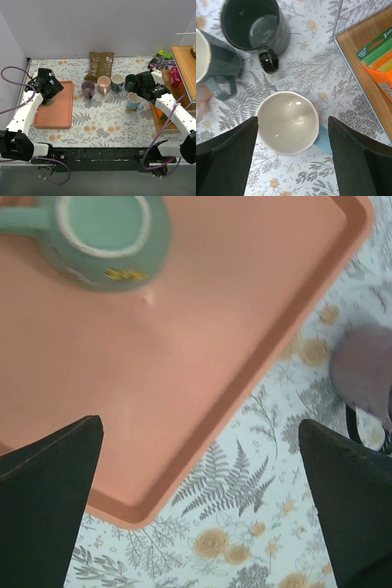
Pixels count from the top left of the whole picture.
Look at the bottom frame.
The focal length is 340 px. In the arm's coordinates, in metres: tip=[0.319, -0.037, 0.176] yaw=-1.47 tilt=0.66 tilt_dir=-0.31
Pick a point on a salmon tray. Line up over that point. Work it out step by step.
Salmon tray: at (209, 339)
Where the gripper would land: (150, 360)
Offset right in the picture ≈ 0.050 m
Offset up in the picture ≈ 0.017 m
Picture right, in the arm's axes = (cos(yaw), sin(yaw)) = (cos(-1.47), sin(-1.47)) = (0.101, -0.995)
Picture up, in the arm's axes = (-sin(yaw), cos(yaw)) = (0.995, 0.101)
Move = offset right × picture right + offset up × picture up = 0.050 × (0.101, -0.995) + 0.017 × (0.995, 0.101) = (0.022, -0.048) m
Goal = tip + move = (0.319, -0.037) + (0.022, -0.048) = (0.341, -0.085) m
Length of the move = √(0.022² + (-0.048)²) = 0.053 m
Lined up before the move (within 0.02 m)? 0.053 ≥ 0.02, so no
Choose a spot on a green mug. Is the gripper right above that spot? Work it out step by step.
Green mug: at (107, 228)
Where the gripper would land: (150, 360)
Offset right in the picture ≈ -0.031 m
Offset up in the picture ≈ 0.092 m
Picture right, in the arm's axes = (cos(yaw), sin(yaw)) = (cos(-1.47), sin(-1.47)) = (0.101, -0.995)
Picture up, in the arm's axes = (-sin(yaw), cos(yaw)) = (0.995, 0.101)
Move = offset right × picture right + offset up × picture up = -0.031 × (0.101, -0.995) + 0.092 × (0.995, 0.101) = (0.088, 0.040) m
Goal = tip + move = (0.319, -0.037) + (0.088, 0.040) = (0.407, 0.003) m
Length of the move = √(0.088² + 0.040²) = 0.097 m
Lined up (within 0.02 m)? 0.097 ≥ 0.02, so no
